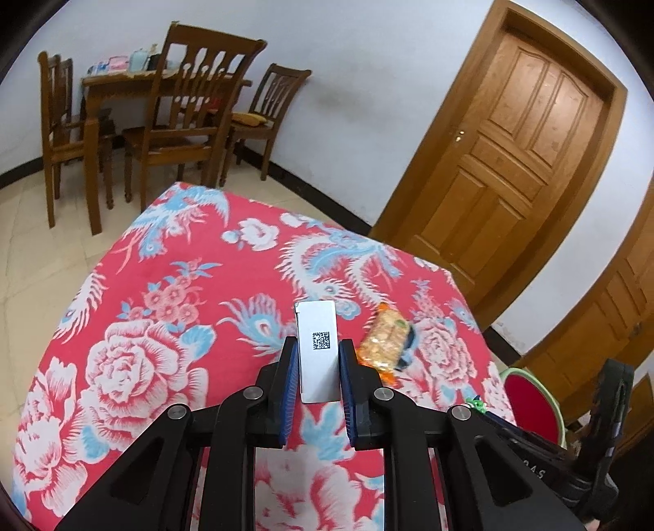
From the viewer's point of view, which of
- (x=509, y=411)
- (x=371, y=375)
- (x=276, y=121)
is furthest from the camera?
(x=276, y=121)

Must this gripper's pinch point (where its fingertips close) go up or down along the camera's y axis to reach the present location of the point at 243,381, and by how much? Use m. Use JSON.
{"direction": "down", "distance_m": 0.048}

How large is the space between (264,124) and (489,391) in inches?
74.72

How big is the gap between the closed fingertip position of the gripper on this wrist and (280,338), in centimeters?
11.2

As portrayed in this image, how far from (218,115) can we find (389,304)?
1.05 m

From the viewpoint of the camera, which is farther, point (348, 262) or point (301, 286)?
point (348, 262)

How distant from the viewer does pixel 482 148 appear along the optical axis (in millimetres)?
1147

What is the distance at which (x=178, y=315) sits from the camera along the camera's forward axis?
20.4 centimetres

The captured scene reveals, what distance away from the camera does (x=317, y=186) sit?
1702 mm

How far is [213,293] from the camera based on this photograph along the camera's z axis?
0.783 feet

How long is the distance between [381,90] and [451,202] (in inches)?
32.63

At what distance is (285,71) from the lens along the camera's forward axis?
135.1cm

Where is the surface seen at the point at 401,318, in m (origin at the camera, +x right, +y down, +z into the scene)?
(0.096, 0.046, 0.291)

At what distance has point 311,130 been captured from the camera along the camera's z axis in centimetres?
154.3

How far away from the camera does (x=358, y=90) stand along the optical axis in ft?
4.11

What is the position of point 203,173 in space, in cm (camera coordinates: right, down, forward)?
(-56.6, -50.8, 103.9)

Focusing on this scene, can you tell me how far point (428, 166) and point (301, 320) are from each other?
1.51m

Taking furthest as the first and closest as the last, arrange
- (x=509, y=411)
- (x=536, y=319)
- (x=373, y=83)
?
(x=373, y=83) → (x=536, y=319) → (x=509, y=411)

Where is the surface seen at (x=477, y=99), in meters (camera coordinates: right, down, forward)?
(0.954, -1.109, 1.023)

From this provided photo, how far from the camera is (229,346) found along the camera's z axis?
0.20m

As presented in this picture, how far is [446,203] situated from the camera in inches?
56.05

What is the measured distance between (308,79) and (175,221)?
5.672 feet

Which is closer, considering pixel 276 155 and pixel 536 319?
pixel 536 319

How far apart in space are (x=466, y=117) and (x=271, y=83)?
54.11 inches

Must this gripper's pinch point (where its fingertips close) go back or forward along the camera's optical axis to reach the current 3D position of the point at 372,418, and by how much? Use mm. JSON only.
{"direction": "back", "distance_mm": 61}

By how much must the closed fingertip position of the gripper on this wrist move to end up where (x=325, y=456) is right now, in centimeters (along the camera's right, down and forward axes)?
(0.3, 10.4, 3.3)

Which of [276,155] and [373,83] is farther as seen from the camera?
[276,155]
